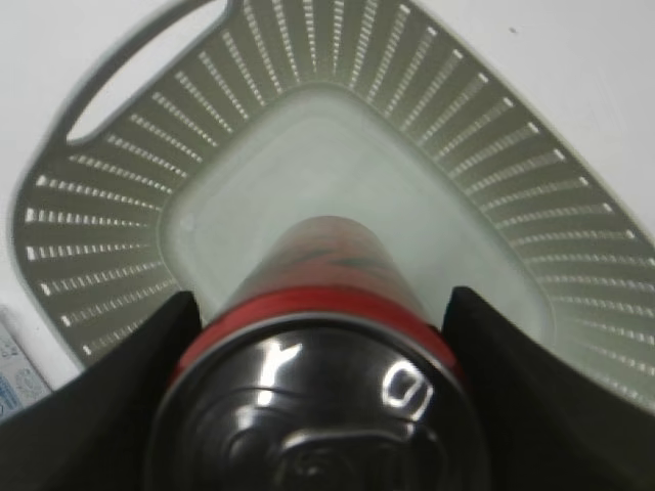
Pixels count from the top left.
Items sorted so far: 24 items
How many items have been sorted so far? 24 items
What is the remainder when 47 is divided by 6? 5
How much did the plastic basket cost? Can't tell from the photo
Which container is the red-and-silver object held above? The pale plastic basket
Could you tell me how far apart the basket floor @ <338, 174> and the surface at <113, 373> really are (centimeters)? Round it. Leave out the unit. 16
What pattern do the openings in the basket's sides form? Rows of small slots
